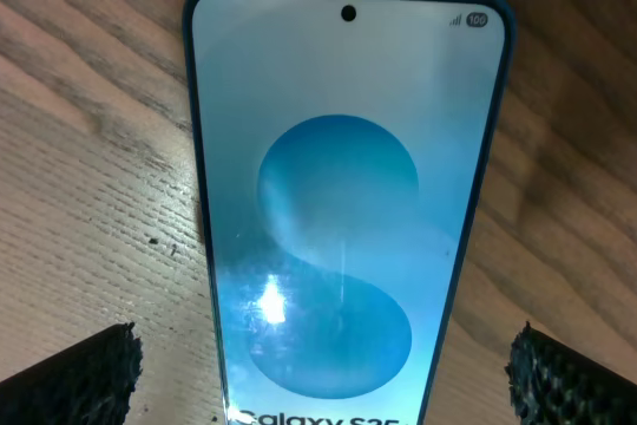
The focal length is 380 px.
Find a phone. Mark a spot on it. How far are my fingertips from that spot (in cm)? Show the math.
Where the fingertips would meet: at (323, 348), depth ~ 9.5 cm
Phone: at (346, 90), depth ~ 9.3 cm
Forward = object depth - fingertip depth = 9.3 - 9.5 = -0.2 cm
Right of the fingertips ~ 0.6 cm
Down from the fingertips ~ -6.3 cm
Distance = sqrt(forward**2 + right**2 + down**2) = sqrt((-0.2)**2 + 0.6**2 + (-6.3)**2) = 6.3 cm
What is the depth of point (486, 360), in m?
0.144
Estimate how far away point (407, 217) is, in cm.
10.7
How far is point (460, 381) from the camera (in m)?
0.149
